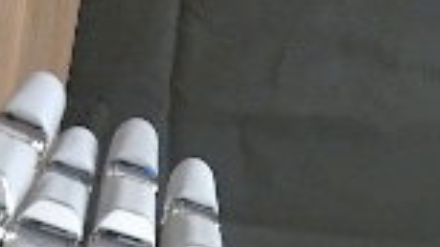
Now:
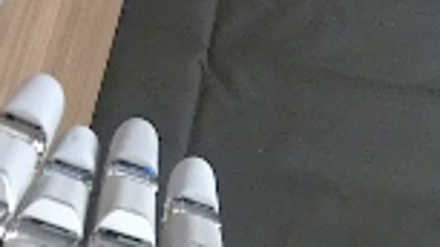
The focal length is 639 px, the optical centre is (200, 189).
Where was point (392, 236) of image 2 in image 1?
[385, 34]
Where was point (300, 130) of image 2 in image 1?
out of view
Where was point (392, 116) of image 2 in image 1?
out of view
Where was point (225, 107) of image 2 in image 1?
out of view
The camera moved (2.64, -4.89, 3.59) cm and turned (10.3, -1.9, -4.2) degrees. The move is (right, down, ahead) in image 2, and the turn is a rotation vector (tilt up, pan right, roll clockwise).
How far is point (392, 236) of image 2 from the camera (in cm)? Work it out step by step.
Match in image 1: (385, 34)
Lens distortion: small, but non-square pixels can throw off triangulation
Estimated depth ≈ 54.2 cm
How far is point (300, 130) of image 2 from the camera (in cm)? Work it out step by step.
Match in image 1: out of view, so can't triangulate
Estimated depth ≈ 54.6 cm
